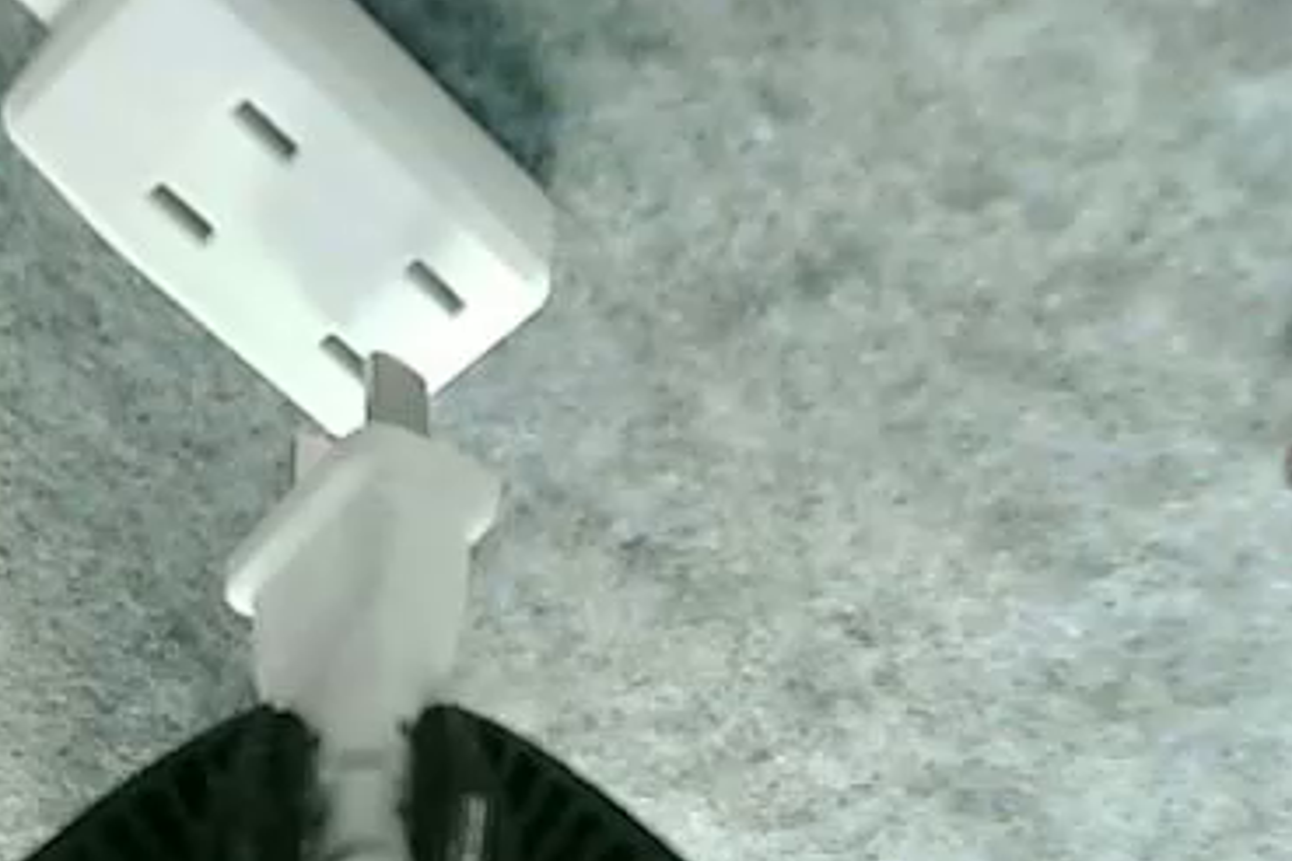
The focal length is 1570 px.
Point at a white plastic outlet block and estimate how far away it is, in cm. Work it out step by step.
Location: (215, 103)
Opposite edges: (138, 266), (375, 28)
Span in the image = √((375 − 138)² + (266 − 28)²) = 336 px
Actual span ≈ 3.2 cm
Distance = focal length × actual span / span in the image = 1570 × 3.2 / 336 = 15.0 cm
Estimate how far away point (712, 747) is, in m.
0.206
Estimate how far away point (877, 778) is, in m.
0.207
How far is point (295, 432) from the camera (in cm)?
18.2
